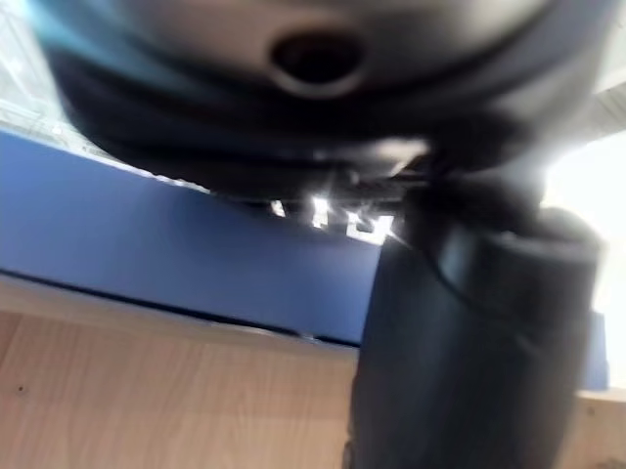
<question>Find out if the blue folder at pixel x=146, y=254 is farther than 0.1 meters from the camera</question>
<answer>No</answer>
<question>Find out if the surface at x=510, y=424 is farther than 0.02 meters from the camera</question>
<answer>Yes</answer>
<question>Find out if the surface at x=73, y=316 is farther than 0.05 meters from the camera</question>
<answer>Yes</answer>
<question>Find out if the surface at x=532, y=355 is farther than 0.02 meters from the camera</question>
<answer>Yes</answer>
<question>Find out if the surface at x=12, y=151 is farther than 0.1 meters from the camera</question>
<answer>No</answer>
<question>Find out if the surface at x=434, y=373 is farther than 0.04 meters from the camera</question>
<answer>Yes</answer>
